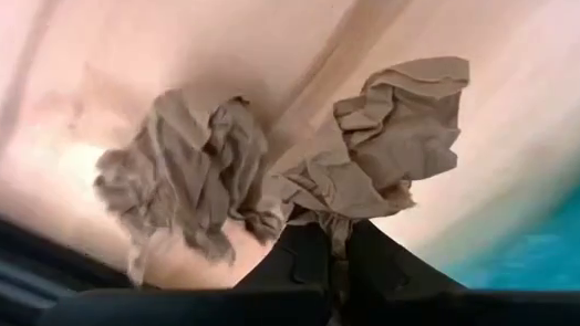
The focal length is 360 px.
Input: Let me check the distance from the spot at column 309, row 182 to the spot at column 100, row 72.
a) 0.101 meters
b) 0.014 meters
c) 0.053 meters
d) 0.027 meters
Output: a) 0.101 meters
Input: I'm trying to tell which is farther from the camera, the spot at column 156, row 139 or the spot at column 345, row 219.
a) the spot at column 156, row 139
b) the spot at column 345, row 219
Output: a) the spot at column 156, row 139
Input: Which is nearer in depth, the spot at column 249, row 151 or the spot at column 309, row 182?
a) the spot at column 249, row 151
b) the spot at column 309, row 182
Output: b) the spot at column 309, row 182
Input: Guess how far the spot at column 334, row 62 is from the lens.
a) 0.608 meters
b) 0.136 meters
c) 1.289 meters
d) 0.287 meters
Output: b) 0.136 meters
